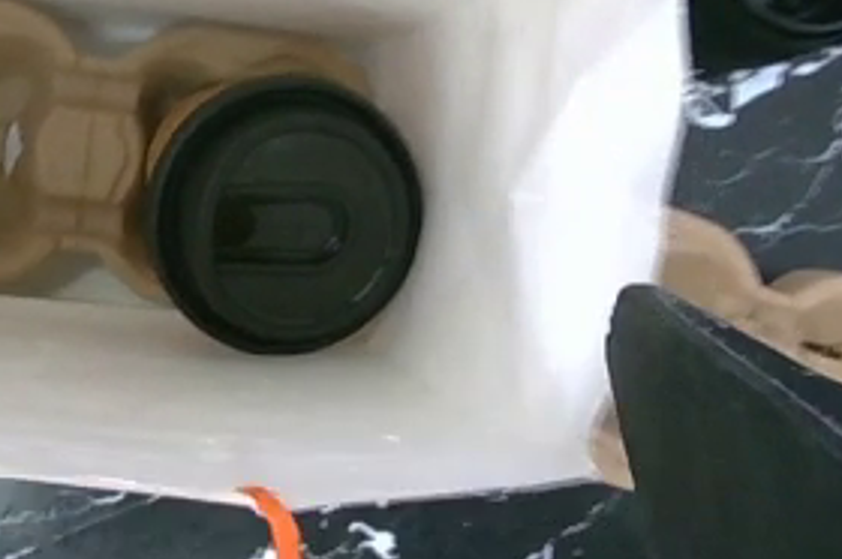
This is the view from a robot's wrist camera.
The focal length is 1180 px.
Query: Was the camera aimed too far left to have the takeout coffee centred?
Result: No
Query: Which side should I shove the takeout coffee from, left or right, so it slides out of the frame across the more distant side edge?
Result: Left
